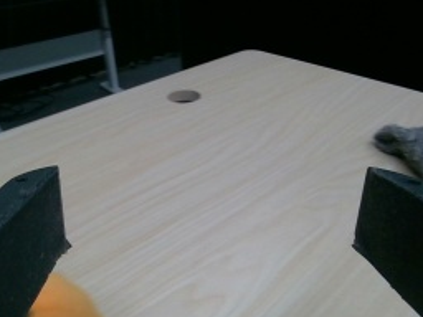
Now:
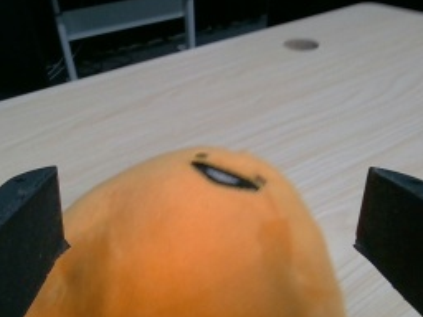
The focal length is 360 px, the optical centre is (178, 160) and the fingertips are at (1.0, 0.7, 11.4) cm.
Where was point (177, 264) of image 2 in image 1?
out of view
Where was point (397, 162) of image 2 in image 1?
[252, 221]
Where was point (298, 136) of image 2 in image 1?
[165, 199]
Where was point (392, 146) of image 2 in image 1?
[250, 202]
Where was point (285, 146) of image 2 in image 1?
[151, 212]
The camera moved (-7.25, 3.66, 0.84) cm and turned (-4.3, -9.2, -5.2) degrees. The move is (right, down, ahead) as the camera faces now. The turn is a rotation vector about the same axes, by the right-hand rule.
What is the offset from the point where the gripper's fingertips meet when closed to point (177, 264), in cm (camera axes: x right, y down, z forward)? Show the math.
Match in image 1: out of view, so can't triangulate
Depth by eye ≈ 9.3 cm
Right of the camera = (x - centre x) × depth / focal length = (177 - 178) × 9.3 / 360 = 0.0 cm
Down from the camera = (y - centre y) × depth / focal length = (264 - 160) × 9.3 / 360 = 2.7 cm
From the fingertips = (right, down, depth) - fingertips = (0.0, 2.7, 9.3) - (1.0, 0.7, 11.4) = (-1.0, 2.0, -2.1) cm
Between the fingers? maybe
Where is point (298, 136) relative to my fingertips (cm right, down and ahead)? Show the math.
Match in image 1: (165, 199)
Lens distortion: small
Without the rotation = (165, 199) rotated by (4.3, 9.2, 5.2) degrees = (221, 173)
Disparity in x = 221 - 298 = -77 px
Pixels from centre = 221 - 178 = 43 px
Depth = (focal length × move right - pixels from centre × move ahead) / disparity = (360 × (-7.25) - 43 × 0.84) / (-77) = (-2610 - 36.12) / (-77) = -2646.12 / (-77) = 34.4 cm
Right of the camera = (x - centre x) × depth / focal length = (298 - 178) × 34.4 / 360 = 11.5 cm
Down from the camera = (y - centre y) × depth / focal length = (136 - 160) × 34.4 / 360 = -2.3 cm
From the fingertips = (right, down, depth) - fingertips = (11.5, -2.3, 34.4) - (1.0, 0.7, 11.4) = (10.5, -3.0, 23.0) cm
Between the fingers? no
